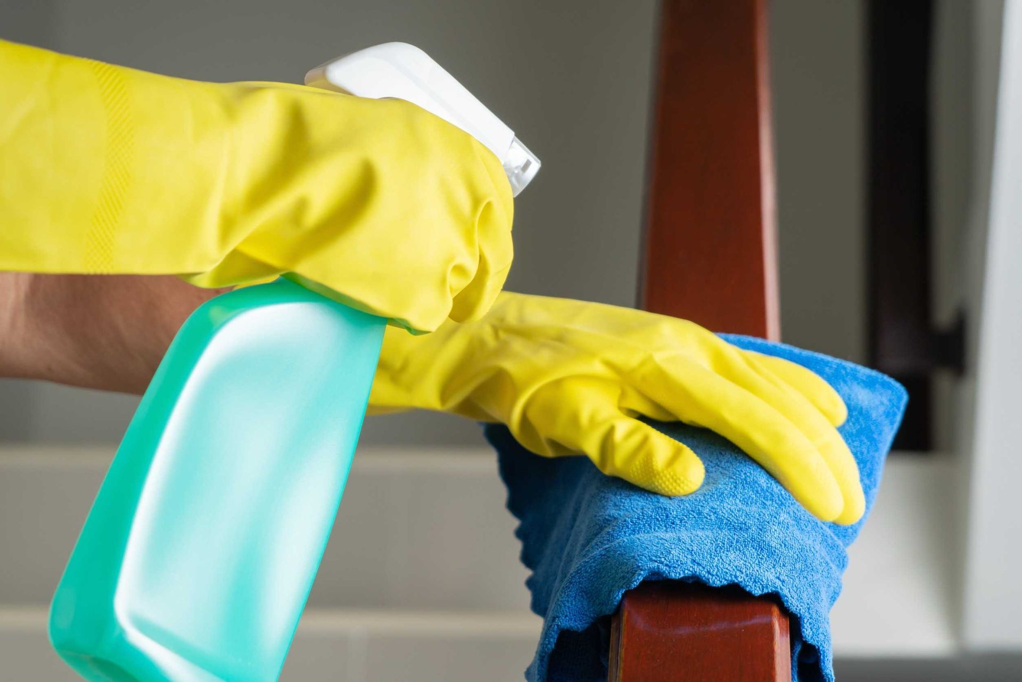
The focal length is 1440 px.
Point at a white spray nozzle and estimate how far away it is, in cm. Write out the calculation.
Position in the image: (426, 94)
Opposite edges: (345, 55), (538, 159)
Size in pixels = √((538 − 345)² + (159 − 55)²) = 219 px
True size ≈ 8.5 cm
Distance = focal length × true size ÷ size in pixels = 1440 × 8.5 ÷ 219 = 55.9 cm
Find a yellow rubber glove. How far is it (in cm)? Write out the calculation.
Position in the image: (626, 383)
Opposite edges: (385, 342), (847, 448)
Size in pixels = √((847 − 385)² + (448 − 342)²) = 474 px
True size ≈ 19.5 cm
Distance = focal length × true size ÷ size in pixels = 1440 × 19.5 ÷ 474 = 59.2 cm
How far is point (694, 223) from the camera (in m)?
0.740
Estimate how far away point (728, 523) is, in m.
0.512
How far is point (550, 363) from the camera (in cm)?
59.5
